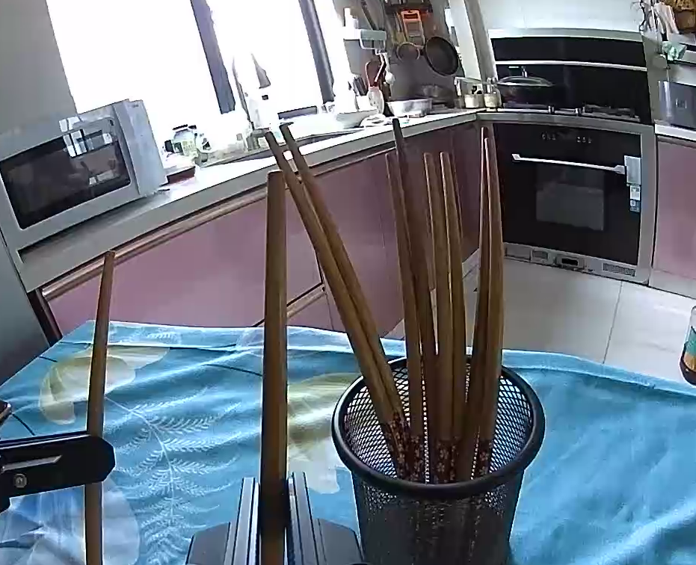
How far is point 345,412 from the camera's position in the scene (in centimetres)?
19.5

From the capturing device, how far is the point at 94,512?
135mm

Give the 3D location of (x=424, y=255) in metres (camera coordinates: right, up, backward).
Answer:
(0.037, 0.014, -0.223)

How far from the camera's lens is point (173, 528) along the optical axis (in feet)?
0.804

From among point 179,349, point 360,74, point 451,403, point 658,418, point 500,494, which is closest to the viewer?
point 500,494

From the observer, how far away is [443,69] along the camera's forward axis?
2.582m

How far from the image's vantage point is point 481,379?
0.200 m

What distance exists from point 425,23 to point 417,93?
1.554ft

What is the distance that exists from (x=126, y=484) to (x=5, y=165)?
830mm

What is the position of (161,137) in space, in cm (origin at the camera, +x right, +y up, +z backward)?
(-65.3, 56.2, -154.5)

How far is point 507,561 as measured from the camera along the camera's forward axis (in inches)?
7.89

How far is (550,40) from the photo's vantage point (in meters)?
2.124

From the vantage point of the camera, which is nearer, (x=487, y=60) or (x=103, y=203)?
(x=103, y=203)

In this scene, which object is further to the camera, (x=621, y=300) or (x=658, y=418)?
(x=621, y=300)

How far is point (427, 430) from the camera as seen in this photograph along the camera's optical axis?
0.207m

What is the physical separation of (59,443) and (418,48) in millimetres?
2874

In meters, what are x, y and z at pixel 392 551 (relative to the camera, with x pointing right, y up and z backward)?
(0.023, -0.115, -0.175)

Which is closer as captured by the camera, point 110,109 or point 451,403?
point 451,403

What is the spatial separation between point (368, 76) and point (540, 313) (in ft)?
4.664

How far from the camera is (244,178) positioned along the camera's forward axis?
3.449ft

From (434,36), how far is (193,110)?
5.435 ft

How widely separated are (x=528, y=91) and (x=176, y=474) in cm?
246.8

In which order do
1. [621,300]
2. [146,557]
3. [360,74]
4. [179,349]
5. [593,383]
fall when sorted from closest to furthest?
1. [146,557]
2. [593,383]
3. [179,349]
4. [621,300]
5. [360,74]
